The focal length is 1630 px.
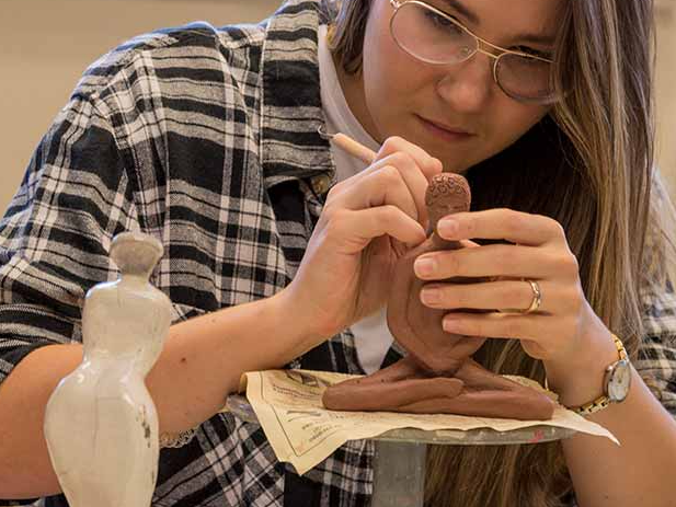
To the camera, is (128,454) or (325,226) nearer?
(128,454)

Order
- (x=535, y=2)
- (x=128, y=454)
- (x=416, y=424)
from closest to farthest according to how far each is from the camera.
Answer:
(x=128, y=454) < (x=416, y=424) < (x=535, y=2)

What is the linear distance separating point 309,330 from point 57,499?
0.44 m

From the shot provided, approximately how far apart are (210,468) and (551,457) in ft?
1.08

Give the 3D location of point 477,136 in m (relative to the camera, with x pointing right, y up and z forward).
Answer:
(0.13, 0.11, 1.56)

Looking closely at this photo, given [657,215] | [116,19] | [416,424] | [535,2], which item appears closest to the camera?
[416,424]

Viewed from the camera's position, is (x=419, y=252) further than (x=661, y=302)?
No

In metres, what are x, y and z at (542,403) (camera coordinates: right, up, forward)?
(0.16, -0.11, 1.23)

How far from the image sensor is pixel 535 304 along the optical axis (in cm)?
129

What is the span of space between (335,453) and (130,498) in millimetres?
664

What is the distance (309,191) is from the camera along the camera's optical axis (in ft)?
5.35

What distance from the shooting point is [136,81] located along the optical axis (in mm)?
1635

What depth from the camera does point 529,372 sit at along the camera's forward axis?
1.56 meters

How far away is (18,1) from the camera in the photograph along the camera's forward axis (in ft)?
8.04

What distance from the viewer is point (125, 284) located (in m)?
0.96

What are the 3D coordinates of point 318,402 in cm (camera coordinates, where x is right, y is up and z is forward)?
(-1, -11, 124)

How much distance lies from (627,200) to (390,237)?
41 centimetres

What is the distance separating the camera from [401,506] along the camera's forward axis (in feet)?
4.15

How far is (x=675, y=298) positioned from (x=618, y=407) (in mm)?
359

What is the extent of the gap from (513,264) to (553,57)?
0.33m

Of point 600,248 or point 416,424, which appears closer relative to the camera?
point 416,424

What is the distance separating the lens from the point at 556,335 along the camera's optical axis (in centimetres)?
131

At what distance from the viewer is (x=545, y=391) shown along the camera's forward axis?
132 centimetres
